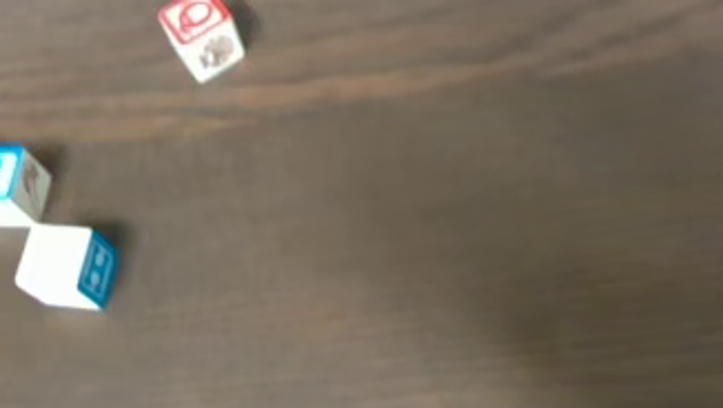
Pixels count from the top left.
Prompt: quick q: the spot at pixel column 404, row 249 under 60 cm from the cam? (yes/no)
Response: Yes

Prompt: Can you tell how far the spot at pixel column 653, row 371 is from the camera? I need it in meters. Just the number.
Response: 0.29

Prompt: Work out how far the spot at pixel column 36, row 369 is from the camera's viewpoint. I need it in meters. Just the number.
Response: 0.32

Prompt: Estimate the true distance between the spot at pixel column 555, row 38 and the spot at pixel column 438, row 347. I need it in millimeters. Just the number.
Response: 167

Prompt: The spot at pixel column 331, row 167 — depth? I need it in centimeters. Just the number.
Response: 35

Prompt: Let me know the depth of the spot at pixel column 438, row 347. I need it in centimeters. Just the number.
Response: 31

